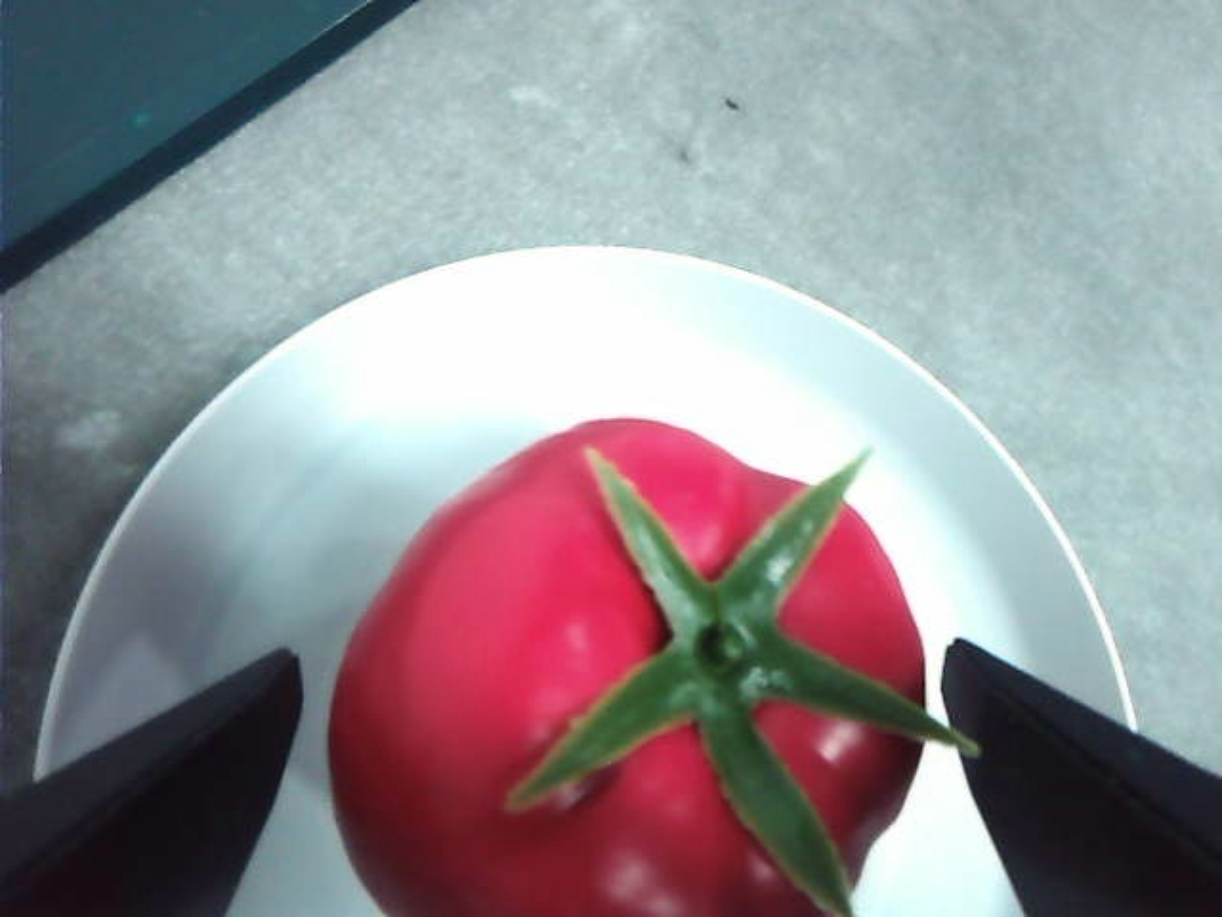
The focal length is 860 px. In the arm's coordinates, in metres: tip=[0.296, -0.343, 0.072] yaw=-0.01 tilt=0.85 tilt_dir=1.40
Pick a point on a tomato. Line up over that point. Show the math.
Tomato: at (606, 684)
Spot straight below the gripper: (632, 667)
Gap right in the image ≈ -0.007 m
Gap up in the image ≈ -0.008 m
Image right, in the arm's axes = (cos(yaw), sin(yaw)) = (cos(-0.01), sin(-0.01)) = (1.000, -0.010)
Image up, in the arm's axes = (-sin(yaw), cos(yaw)) = (0.010, 1.000)
Move = gap right * image right + gap up * image up = -0.007 * (1.000, -0.010) + (-0.008) * (0.010, 1.000) = (-0.007, -0.008) m
Goal = tip + move = (0.296, -0.343) + (-0.007, -0.008) = (0.289, -0.351) m
Length of the move = sqrt((-0.007)^2 + (-0.008)^2) = 0.011 m
Lined up to begin with (within 0.02 m)? 0.011 < 0.02, so yes
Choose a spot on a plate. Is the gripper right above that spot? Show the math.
Plate: at (380, 381)
Spot straight below the gripper: (632, 667)
Gap right in the image ≈ -0.044 m
Gap up in the image ≈ 0.062 m
Image right, in the arm's axes = (cos(yaw), sin(yaw)) = (cos(-0.01), sin(-0.01)) = (1.000, -0.010)
Image up, in the arm's axes = (-sin(yaw), cos(yaw)) = (0.010, 1.000)
Move = gap right * image right + gap up * image up = -0.044 * (1.000, -0.010) + 0.062 * (0.010, 1.000) = (-0.043, 0.062) m
Goal = tip + move = (0.296, -0.343) + (-0.043, 0.062) = (0.253, -0.281) m
Length of the move = sqrt((-0.043)^2 + 0.062^2) = 0.075 m
Lined up (within 0.02 m)? 0.075 >= 0.02, so no
